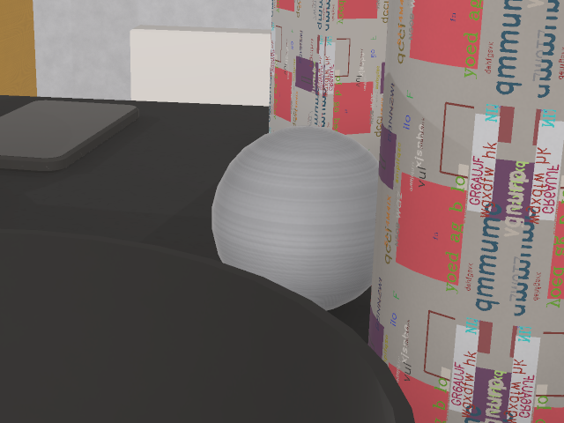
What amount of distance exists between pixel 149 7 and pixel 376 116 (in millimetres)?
3380

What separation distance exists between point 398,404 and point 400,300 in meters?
0.106

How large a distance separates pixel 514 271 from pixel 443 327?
0.080 ft

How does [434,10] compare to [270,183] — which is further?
[270,183]

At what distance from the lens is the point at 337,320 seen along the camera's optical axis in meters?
0.183

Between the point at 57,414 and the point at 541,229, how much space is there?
0.397 ft

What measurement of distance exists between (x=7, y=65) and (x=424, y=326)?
264.3 centimetres

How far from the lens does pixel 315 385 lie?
0.185 meters

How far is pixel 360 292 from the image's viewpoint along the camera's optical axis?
33.7cm

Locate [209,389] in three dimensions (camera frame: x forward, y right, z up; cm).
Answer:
(20.8, -1.6, -3.8)

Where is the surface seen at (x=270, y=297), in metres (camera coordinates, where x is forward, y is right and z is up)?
(0.197, -0.002, -0.017)

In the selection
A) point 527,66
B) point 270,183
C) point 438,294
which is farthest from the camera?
point 270,183

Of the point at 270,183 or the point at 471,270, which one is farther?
the point at 270,183

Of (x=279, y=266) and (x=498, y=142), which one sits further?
(x=279, y=266)

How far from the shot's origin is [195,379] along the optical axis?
21.1cm

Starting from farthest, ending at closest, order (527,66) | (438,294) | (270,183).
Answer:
(270,183) → (438,294) → (527,66)

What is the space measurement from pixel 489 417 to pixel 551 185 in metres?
0.063

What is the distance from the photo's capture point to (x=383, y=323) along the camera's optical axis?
0.875ft

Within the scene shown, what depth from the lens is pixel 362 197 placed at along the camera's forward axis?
32.0 cm

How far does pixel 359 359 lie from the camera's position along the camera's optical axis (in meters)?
0.169

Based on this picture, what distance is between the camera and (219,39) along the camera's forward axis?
1.825 metres

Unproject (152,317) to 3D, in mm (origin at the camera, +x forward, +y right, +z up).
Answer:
(219, -29, -24)

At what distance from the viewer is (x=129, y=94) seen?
3918mm
